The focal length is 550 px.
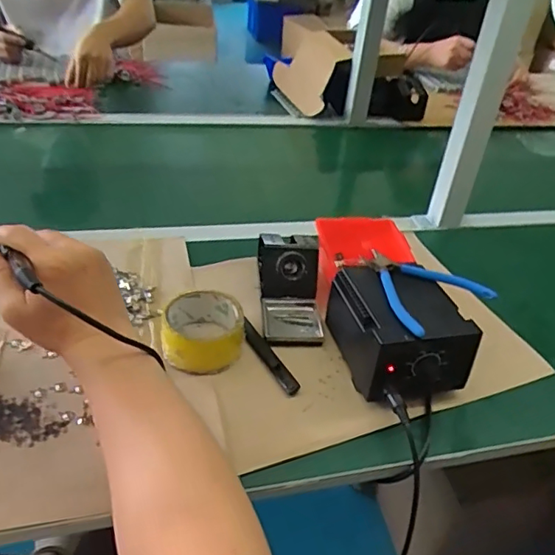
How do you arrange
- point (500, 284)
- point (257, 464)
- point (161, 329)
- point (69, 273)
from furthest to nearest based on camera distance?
1. point (500, 284)
2. point (161, 329)
3. point (257, 464)
4. point (69, 273)

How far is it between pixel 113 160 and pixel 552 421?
2.921 feet

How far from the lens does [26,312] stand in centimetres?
43.7

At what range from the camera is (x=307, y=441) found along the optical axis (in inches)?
20.71

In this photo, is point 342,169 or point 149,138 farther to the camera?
point 342,169

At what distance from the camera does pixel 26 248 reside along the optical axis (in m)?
0.452

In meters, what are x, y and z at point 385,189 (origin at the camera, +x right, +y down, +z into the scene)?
(0.287, -0.234, 1.464)

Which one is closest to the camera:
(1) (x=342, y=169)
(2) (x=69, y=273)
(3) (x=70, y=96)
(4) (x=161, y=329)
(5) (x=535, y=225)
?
(2) (x=69, y=273)

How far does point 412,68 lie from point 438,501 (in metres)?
1.096

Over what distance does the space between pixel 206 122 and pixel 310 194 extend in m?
0.338

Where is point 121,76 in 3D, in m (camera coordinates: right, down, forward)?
(-0.359, -0.463, 1.284)

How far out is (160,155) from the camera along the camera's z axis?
1109mm

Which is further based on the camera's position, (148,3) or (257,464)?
(148,3)

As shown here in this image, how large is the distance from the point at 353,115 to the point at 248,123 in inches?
9.25

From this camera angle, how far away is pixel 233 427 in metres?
0.542

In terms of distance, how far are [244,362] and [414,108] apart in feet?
2.976

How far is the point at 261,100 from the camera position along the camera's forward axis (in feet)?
4.582

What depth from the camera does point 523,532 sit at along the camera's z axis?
1.079 m

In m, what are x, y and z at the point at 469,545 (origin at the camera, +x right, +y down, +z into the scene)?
(0.387, 0.540, 1.086)

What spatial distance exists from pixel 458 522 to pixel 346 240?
673mm

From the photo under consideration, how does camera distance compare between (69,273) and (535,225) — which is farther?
(535,225)

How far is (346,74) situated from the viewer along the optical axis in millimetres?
1229

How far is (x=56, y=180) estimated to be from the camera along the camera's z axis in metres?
1.076
